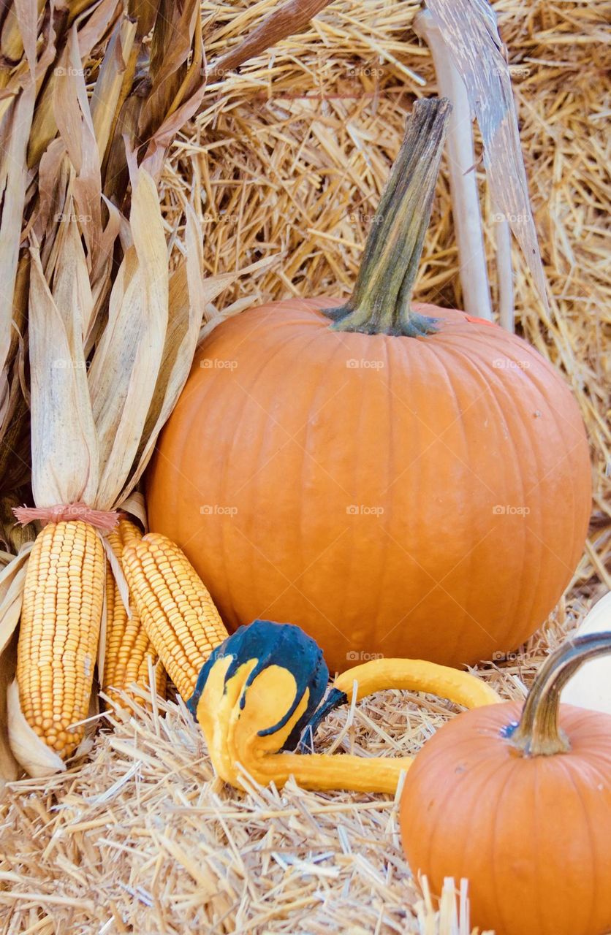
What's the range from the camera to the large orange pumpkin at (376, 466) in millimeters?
1160mm.

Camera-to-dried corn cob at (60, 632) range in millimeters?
1110mm.

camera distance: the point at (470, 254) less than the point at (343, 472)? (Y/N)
N.

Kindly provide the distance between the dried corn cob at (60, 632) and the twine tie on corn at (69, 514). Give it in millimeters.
108mm.

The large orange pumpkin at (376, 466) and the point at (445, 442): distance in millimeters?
58mm.

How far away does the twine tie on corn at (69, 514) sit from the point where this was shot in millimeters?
1176mm.

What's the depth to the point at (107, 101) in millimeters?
1241mm.

